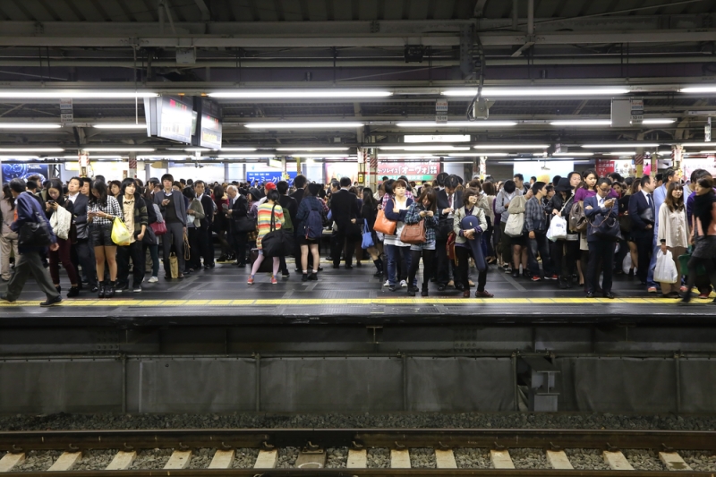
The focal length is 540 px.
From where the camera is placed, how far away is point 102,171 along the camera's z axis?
24.4m

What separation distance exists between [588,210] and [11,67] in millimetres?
11474

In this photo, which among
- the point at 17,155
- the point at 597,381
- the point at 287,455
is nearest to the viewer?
the point at 287,455

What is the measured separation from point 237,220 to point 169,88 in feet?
8.76

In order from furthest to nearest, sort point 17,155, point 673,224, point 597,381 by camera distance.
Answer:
point 17,155 → point 673,224 → point 597,381

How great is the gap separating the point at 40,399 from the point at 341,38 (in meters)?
5.91

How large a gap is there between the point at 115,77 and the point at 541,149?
15.2 metres

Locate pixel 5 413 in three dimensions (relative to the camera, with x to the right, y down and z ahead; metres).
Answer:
(-3.87, 1.92, 5.95)

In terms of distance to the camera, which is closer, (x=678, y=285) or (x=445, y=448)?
(x=445, y=448)

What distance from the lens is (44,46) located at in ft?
28.7

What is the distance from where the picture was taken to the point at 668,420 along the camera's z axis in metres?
5.68

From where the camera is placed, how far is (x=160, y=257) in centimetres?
1203

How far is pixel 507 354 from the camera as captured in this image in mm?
6039

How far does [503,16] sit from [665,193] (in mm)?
3508

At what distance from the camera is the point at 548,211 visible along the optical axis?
8.59 meters

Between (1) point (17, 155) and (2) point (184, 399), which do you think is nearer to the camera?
(2) point (184, 399)

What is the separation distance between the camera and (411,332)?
6.28 meters

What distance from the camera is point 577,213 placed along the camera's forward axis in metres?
7.50

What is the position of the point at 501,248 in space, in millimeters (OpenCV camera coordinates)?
(2639, 181, 9945)

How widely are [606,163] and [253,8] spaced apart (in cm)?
2128

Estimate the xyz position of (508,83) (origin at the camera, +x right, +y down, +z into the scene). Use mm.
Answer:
(2424, -2489, 8703)

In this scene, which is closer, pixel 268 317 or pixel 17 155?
pixel 268 317

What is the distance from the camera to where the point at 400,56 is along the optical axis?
960 cm
